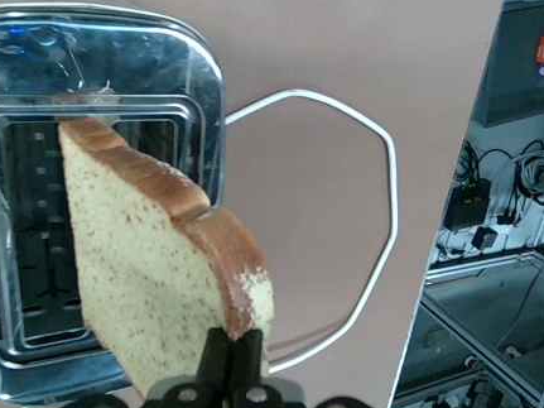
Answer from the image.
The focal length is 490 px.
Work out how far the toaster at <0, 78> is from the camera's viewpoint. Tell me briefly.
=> Along the camera's viewing axis, the toaster at <0, 78> is 0.228 m out.
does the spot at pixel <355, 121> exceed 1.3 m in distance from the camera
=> No.
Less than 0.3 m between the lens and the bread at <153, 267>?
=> Yes.
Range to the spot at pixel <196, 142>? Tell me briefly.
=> The spot at pixel <196, 142> has a depth from the camera of 0.286 m.
